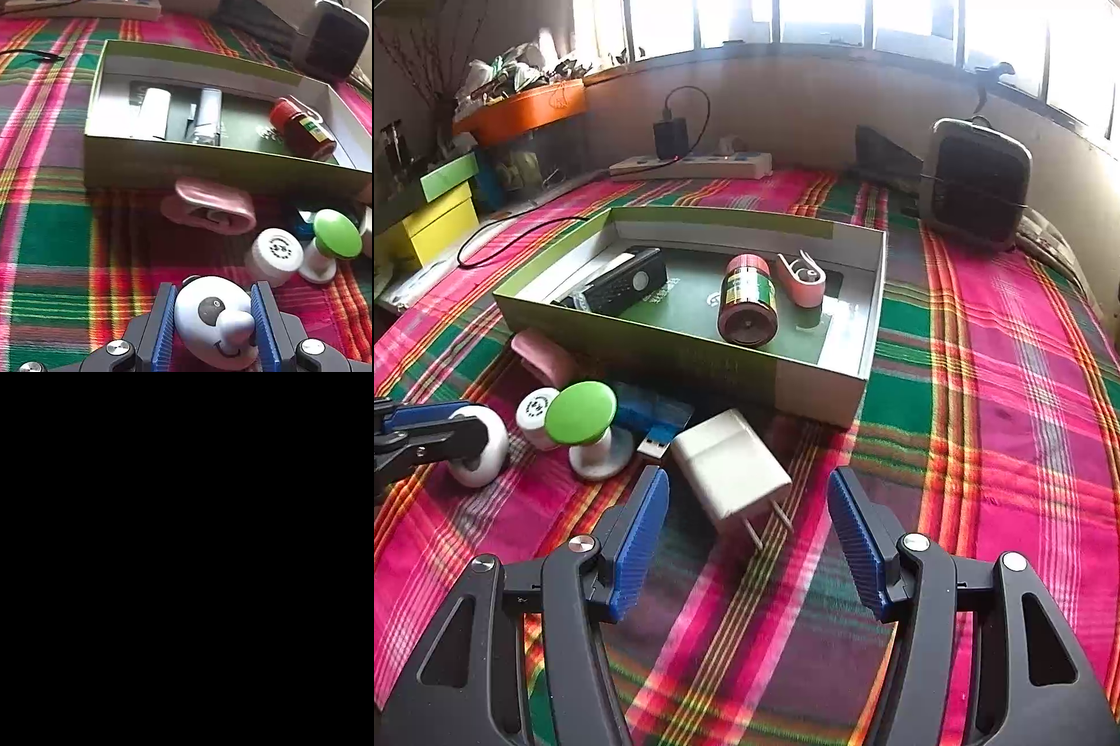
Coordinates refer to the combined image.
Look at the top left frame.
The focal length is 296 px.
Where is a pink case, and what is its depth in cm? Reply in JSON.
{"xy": [212, 205], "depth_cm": 14.5}
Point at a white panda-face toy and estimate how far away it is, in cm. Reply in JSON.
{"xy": [215, 322], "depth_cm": 10.4}
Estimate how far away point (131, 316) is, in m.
0.121
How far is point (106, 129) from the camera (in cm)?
18.9
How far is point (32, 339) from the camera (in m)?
0.100
